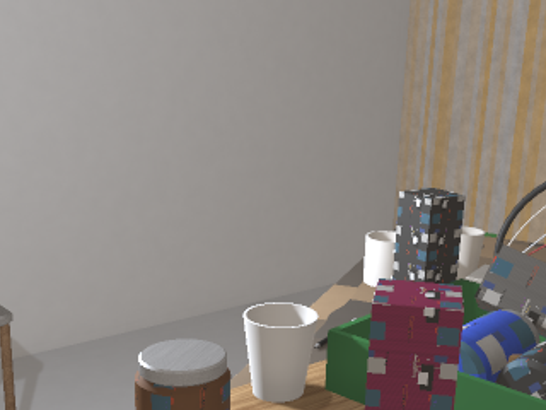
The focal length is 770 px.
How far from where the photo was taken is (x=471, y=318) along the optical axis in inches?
42.65

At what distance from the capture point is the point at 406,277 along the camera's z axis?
107.3cm

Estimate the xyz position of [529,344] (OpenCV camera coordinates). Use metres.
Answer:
(0.303, 0.165, 0.876)

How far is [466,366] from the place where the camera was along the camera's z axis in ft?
2.651

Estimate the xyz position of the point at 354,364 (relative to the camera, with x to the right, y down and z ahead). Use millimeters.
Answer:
(90, 181, 866)

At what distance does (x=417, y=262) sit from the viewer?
3.459 feet

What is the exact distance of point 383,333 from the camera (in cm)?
64.3

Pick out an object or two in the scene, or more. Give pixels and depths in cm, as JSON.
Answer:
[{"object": "cup", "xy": [278, 349], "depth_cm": 84.7}, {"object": "box", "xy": [429, 236], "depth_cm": 103.5}]

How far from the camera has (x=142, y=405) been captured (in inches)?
27.04

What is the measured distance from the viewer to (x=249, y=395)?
2.911ft

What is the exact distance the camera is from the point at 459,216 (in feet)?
3.503
